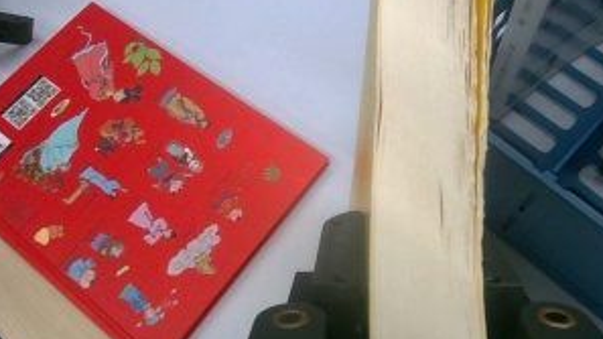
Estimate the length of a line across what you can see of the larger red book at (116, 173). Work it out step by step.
Physical size ≈ 17.2 cm
Opposite edges: (37, 269), (200, 74)
Size in pixels = sqrt((200 - 37)^2 + (269 - 74)^2) = 254 px
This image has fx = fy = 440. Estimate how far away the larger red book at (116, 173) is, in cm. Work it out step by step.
Depth = focal length * physical size / size in pixels = 440 * 17.2 / 254 = 29.8 cm
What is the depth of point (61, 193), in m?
0.302
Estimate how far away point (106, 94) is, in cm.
32.4
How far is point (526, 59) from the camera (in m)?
0.250
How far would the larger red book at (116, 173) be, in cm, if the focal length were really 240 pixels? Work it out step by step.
Depth = focal length * physical size / size in pixels = 240 * 17.2 / 254 = 16.3 cm
